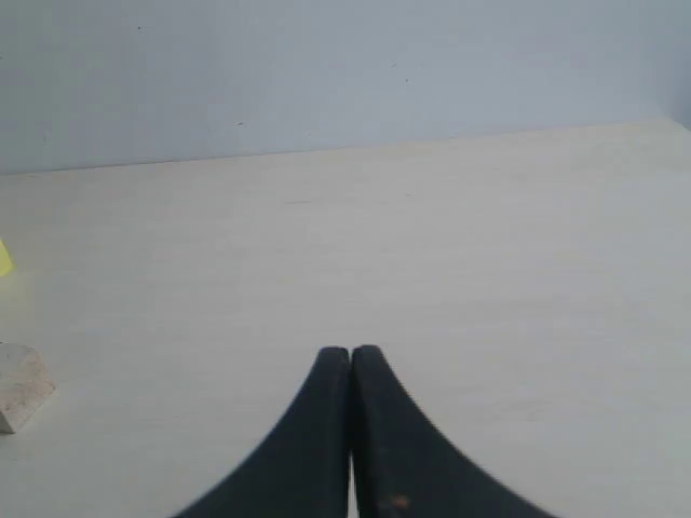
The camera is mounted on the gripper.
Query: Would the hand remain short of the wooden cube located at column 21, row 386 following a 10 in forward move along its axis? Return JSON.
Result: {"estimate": false}
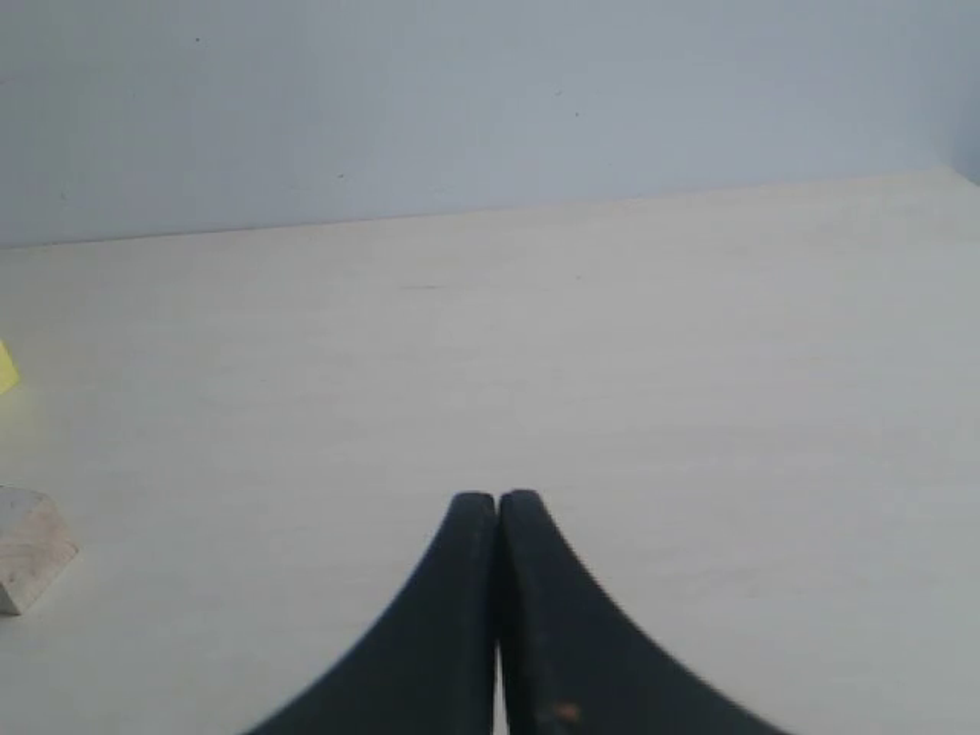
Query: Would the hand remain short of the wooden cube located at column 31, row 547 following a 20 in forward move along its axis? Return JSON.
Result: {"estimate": false}
